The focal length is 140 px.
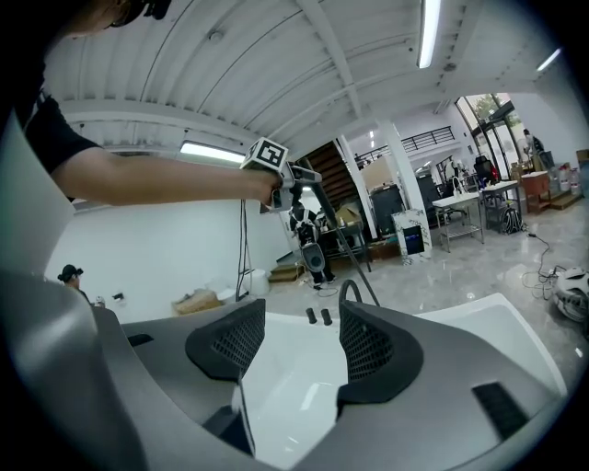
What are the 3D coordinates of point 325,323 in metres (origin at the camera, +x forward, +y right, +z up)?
(0.676, 0.136, -0.474)

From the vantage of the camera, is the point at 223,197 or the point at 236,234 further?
the point at 236,234

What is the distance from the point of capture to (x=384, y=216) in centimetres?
252.2

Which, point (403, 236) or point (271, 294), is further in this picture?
point (271, 294)

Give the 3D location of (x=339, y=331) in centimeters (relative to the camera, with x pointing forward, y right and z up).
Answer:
(61.0, 19.7, -48.5)

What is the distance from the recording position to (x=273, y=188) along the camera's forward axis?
0.973ft

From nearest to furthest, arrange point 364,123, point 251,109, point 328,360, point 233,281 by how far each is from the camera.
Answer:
1. point 328,360
2. point 251,109
3. point 364,123
4. point 233,281

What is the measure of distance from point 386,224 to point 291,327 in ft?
8.60

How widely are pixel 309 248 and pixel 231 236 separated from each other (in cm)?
203.8

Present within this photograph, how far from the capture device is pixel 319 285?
2.42 metres

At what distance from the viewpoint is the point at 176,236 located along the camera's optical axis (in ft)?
7.22

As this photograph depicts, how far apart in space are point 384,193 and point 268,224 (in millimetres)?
3287

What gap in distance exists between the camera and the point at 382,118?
190.2 cm

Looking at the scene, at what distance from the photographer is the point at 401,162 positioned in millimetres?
1941

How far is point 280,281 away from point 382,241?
2.45m

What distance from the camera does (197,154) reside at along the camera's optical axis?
152.5 centimetres

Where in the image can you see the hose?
[346, 244]

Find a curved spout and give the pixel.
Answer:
(344, 289)

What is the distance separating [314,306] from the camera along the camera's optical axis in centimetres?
187.4
